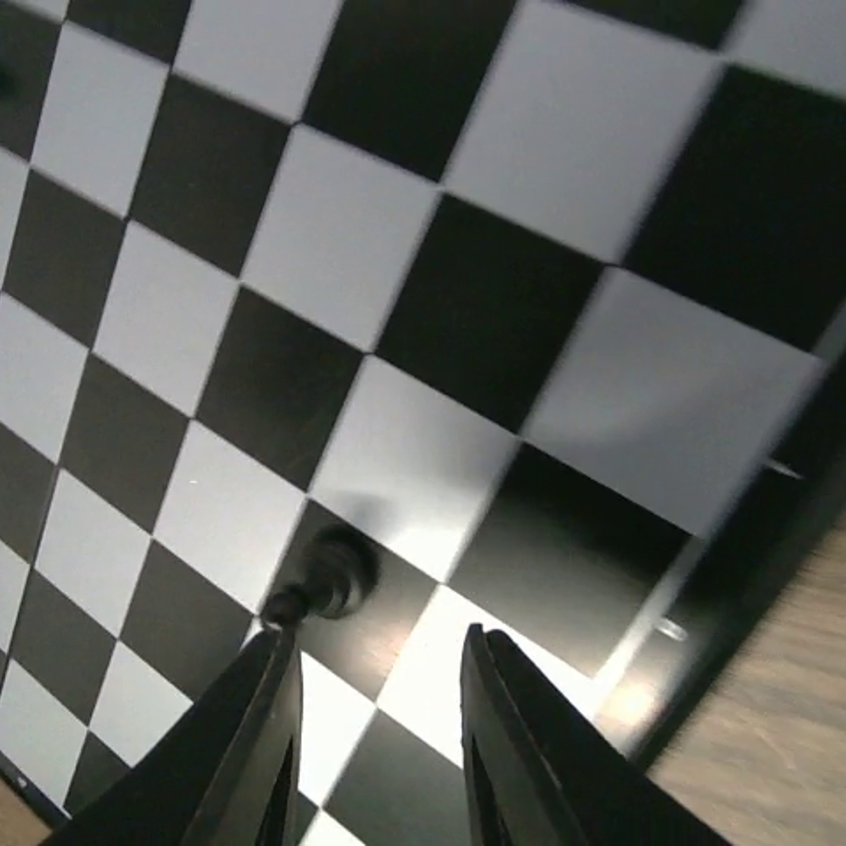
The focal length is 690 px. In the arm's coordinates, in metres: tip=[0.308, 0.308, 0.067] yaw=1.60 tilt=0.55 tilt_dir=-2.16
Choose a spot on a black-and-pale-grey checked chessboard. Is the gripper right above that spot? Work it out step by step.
Black-and-pale-grey checked chessboard: at (474, 282)
Going straight down, the gripper lands at: (464, 588)
Offset right in the picture ≈ 0.002 m
Offset up in the picture ≈ 0.055 m
Picture right, in the arm's axes = (cos(yaw), sin(yaw)) = (cos(1.60), sin(1.60)) = (-0.029, 1.000)
Picture up, in the arm's axes = (-sin(yaw), cos(yaw)) = (-1.000, -0.029)
Move = offset right * picture right + offset up * picture up = 0.002 * (-0.029, 1.000) + 0.055 * (-1.000, -0.029) = (-0.055, 0.000) m
New position = tip + move = (0.308, 0.308) + (-0.055, 0.000) = (0.253, 0.308) m
Distance to move = sqrt((-0.055)^2 + 0.000^2) = 0.055 m
Lined up (within 0.02 m)? 0.055 >= 0.02, so no
